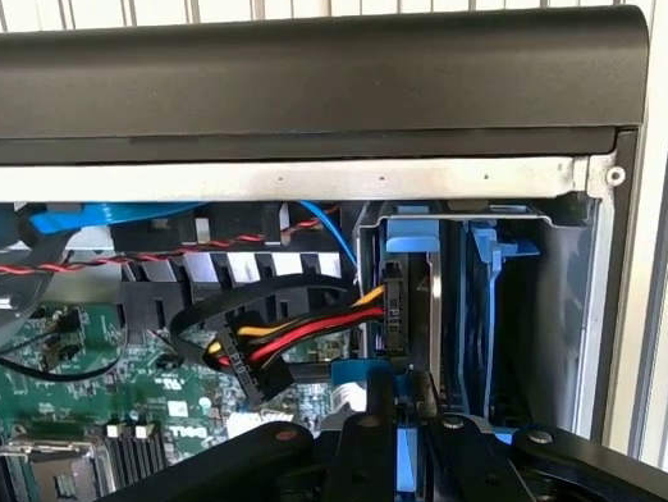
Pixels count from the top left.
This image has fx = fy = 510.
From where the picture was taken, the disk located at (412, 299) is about 17 centimeters away.
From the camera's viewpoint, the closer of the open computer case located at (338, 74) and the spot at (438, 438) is the spot at (438, 438).
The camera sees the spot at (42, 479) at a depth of 39 centimeters.
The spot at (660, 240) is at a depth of 29 centimeters.
